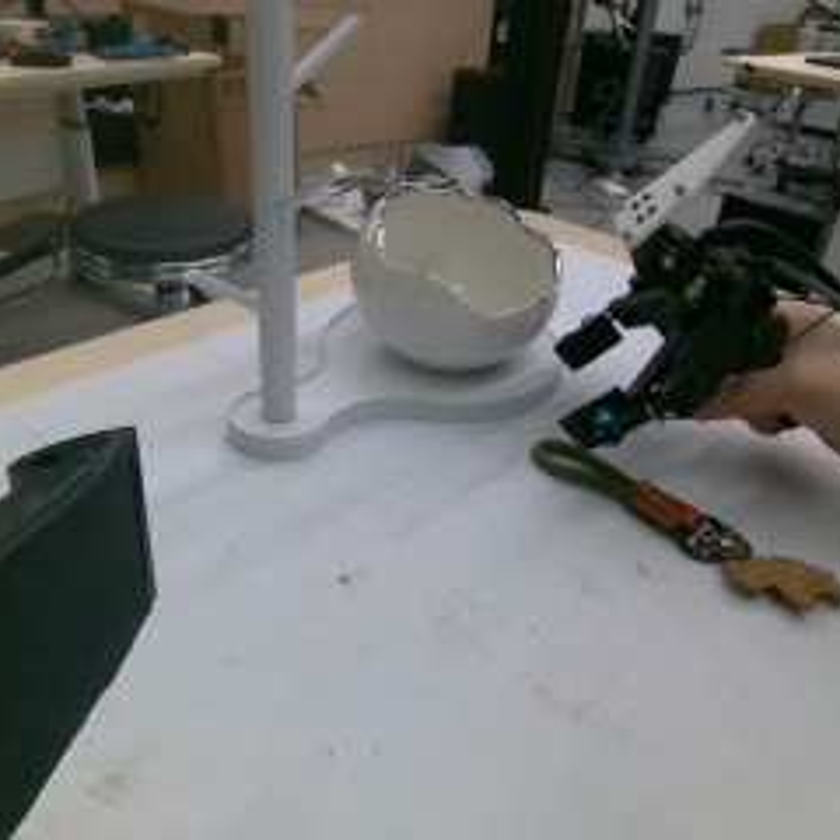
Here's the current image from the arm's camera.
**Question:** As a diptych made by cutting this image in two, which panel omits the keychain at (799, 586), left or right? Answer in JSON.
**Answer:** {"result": "left"}

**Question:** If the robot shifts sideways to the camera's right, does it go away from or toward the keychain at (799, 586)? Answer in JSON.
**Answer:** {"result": "toward"}

